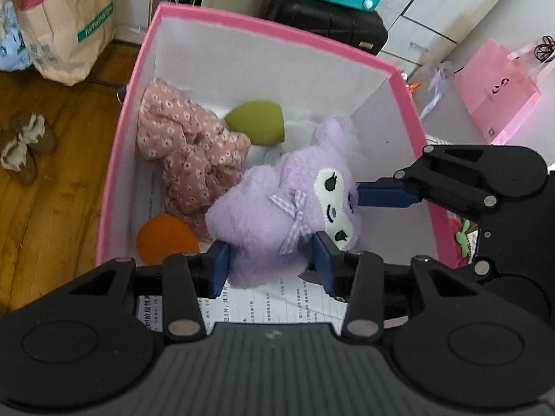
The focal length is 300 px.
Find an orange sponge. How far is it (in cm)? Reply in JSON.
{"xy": [164, 240], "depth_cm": 18.2}
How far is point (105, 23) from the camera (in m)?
0.773
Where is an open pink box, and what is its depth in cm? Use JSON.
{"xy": [270, 27], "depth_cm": 20.4}
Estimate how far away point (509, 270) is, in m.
0.097
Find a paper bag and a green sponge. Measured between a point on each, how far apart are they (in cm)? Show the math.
Paper bag: at (71, 25), depth ~ 62.1 cm
Green sponge: at (258, 122), depth ~ 26.1 cm
Difference across the image ~ 63.8 cm
Depth difference = 62.1 - 26.1 = 36.0 cm
Straight-line distance = sqrt(difference across the image**2 + depth difference**2) = sqrt(63.8**2 + 36.0**2) = 73.3 cm
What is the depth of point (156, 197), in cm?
22.2
